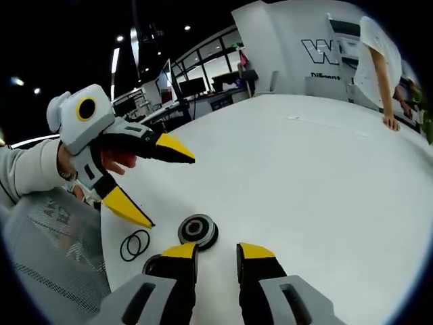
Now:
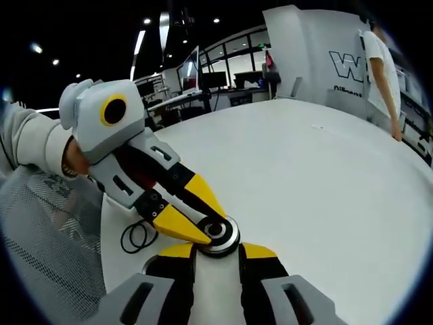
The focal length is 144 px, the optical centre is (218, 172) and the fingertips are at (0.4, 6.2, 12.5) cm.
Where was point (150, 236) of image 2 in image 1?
[143, 244]
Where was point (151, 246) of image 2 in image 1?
[146, 252]
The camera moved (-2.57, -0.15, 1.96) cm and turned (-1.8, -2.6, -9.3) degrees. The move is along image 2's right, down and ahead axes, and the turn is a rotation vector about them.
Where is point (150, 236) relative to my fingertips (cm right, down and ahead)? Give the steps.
Same point in image 1: (143, 244)
Lens distortion: too large to triangulate
Estimated depth ~ 14.4 cm
Right of the camera ~ -8.0 cm
Down from the camera ~ 7.6 cm
From the fingertips = (right, down, depth) - fingertips = (-8.0, 7.6, 14.4) - (0.4, 6.2, 12.5) = (-8.4, 1.4, 1.9) cm
Between the fingers? no
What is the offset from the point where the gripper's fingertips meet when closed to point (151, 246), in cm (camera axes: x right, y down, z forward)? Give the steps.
Same point in image 1: (146, 252)
Lens distortion: too large to triangulate
Estimated depth ~ 13.3 cm
Right of the camera ~ -7.5 cm
Down from the camera ~ 8.3 cm
From the fingertips = (right, down, depth) - fingertips = (-7.5, 8.3, 13.3) - (0.4, 6.2, 12.5) = (-7.9, 2.1, 0.8) cm
Between the fingers? no
